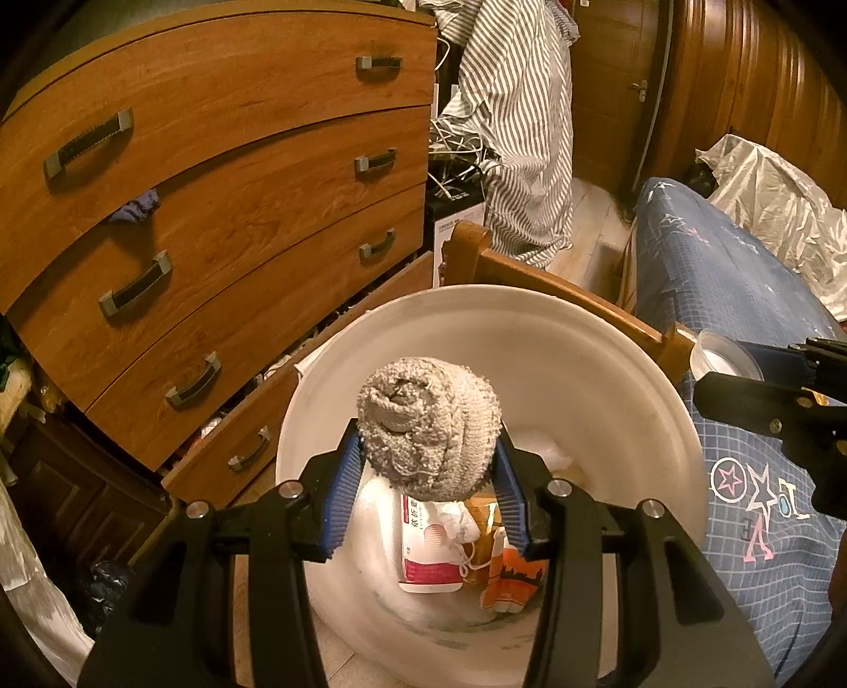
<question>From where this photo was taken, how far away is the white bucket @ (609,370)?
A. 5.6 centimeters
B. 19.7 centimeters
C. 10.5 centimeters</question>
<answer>B</answer>
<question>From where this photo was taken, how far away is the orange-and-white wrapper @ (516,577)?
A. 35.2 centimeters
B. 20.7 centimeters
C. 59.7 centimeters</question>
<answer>B</answer>
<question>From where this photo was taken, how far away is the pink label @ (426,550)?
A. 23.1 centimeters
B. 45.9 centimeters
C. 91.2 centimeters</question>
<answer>A</answer>
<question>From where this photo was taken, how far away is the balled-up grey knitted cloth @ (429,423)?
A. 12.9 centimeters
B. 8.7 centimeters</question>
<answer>B</answer>
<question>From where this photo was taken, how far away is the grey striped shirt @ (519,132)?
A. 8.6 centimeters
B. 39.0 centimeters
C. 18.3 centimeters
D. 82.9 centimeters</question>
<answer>D</answer>
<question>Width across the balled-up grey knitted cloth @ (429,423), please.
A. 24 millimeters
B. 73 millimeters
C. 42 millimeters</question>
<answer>C</answer>
